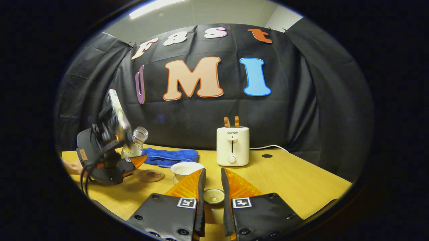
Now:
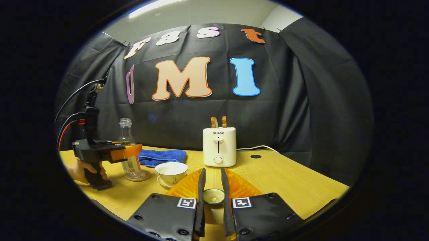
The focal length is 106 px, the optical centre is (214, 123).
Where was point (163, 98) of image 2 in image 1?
[174, 98]
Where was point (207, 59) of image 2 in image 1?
[218, 59]
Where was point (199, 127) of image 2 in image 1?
[210, 127]
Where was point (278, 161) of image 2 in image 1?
[288, 161]
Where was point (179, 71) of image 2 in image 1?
[190, 71]
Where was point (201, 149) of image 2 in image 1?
[213, 149]
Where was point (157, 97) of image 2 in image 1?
[168, 97]
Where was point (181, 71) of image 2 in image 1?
[191, 71]
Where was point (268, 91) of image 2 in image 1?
[279, 91]
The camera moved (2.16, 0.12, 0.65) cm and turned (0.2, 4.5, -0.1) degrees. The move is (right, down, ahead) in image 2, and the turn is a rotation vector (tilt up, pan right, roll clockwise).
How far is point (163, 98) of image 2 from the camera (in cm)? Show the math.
Same point in image 1: (174, 98)
Lens distortion: too large to triangulate
Estimated depth ≈ 62.4 cm
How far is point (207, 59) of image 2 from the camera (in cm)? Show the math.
Same point in image 1: (218, 59)
Lens distortion: too large to triangulate
Estimated depth ≈ 60.6 cm
